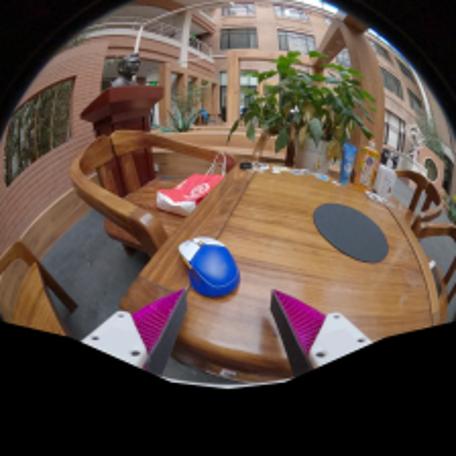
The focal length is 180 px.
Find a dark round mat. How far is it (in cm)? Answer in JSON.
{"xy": [351, 233], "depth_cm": 32.1}
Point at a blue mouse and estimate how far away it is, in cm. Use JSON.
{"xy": [212, 267], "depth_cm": 21.7}
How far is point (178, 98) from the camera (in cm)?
452.7
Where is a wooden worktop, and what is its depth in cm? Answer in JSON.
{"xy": [286, 255], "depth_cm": 27.8}
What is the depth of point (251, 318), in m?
0.19
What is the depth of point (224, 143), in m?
2.04
